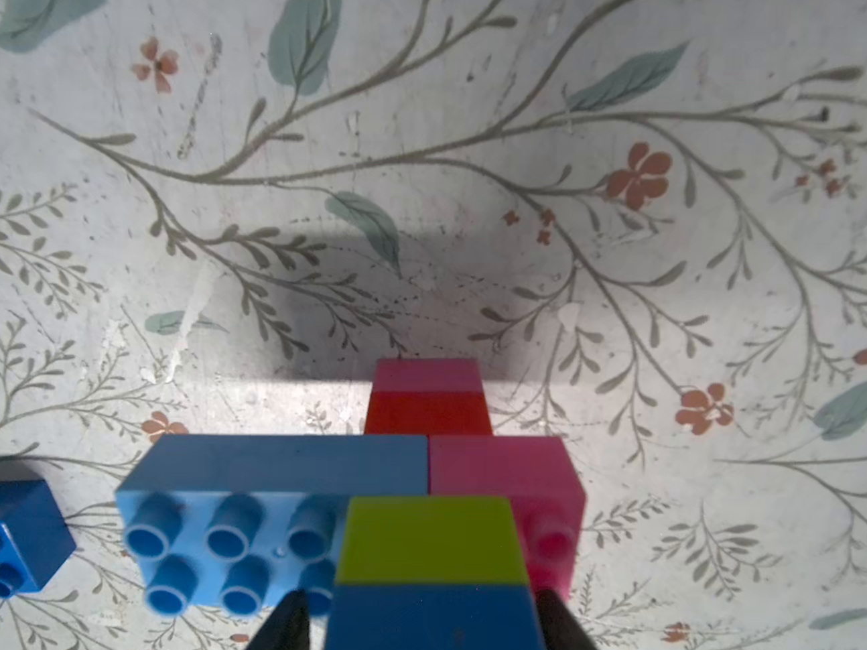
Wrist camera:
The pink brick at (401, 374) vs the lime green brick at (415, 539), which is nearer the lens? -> the lime green brick
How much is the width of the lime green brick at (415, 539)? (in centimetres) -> 1.6 centimetres
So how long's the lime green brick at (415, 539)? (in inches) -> 1.2 inches
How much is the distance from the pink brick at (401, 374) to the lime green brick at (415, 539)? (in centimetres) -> 6.0 centimetres
